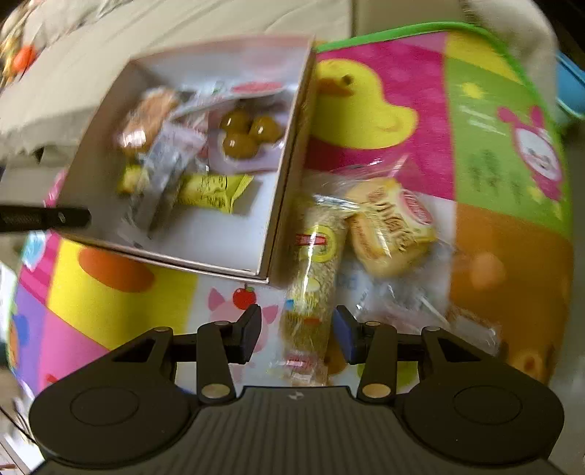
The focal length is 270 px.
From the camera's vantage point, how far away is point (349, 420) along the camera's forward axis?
4.7 cm

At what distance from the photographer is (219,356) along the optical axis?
6.9 centimetres

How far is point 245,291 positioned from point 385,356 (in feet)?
0.418

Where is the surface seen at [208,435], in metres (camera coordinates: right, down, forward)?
(-0.017, 0.038, 0.042)

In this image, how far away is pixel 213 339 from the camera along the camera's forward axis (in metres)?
0.078

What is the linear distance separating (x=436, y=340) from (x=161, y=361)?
0.083m

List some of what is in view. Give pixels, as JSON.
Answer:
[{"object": "long snack packet", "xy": [310, 292]}, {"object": "yellow wrapped pastry", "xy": [395, 227]}]

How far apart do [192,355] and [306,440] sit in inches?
2.07

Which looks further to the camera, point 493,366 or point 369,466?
point 493,366

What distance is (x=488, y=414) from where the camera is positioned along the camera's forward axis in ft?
0.126

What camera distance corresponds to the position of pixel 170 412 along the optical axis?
4.6 cm

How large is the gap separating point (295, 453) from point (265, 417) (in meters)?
0.011

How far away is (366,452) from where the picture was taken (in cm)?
3.8

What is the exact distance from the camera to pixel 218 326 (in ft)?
0.290

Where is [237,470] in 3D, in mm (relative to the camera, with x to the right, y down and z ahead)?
(-9, 39, 34)

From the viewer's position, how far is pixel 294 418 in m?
0.048
